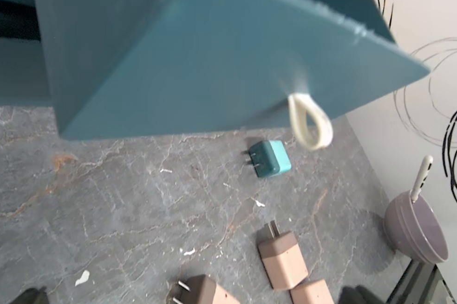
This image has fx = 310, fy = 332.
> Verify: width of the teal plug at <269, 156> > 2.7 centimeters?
yes
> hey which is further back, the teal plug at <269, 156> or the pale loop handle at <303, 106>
the teal plug
